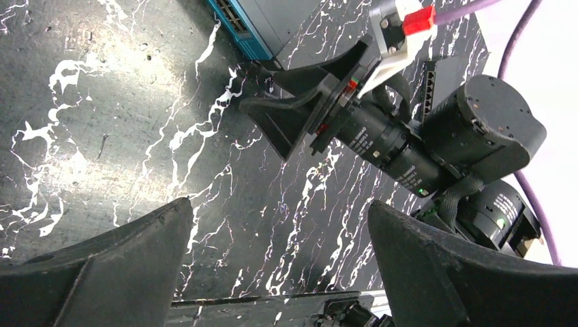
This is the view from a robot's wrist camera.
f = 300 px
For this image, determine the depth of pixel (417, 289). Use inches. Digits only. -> 3.7
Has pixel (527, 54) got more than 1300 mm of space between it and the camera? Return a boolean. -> false
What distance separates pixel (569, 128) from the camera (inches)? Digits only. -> 27.4
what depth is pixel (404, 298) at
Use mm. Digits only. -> 103
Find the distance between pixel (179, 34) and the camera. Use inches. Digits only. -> 10.9
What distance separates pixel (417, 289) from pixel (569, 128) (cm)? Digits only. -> 88.9
